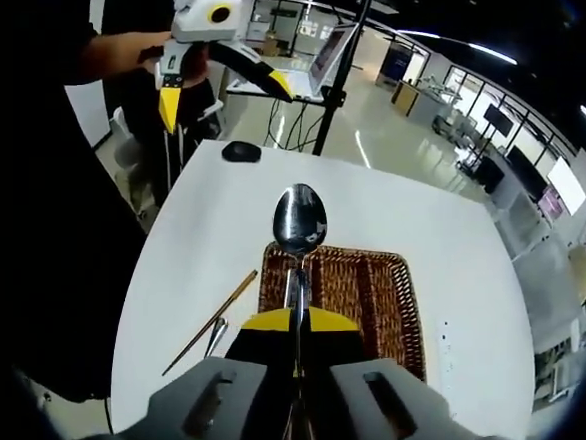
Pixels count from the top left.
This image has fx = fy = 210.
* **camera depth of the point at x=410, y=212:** 0.51 meters.
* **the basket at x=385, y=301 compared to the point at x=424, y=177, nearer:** The basket at x=385, y=301.
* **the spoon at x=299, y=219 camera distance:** 0.14 meters.
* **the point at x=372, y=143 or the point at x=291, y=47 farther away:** The point at x=291, y=47.
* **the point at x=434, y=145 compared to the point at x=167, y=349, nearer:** The point at x=167, y=349.
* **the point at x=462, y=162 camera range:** 3.32 meters.
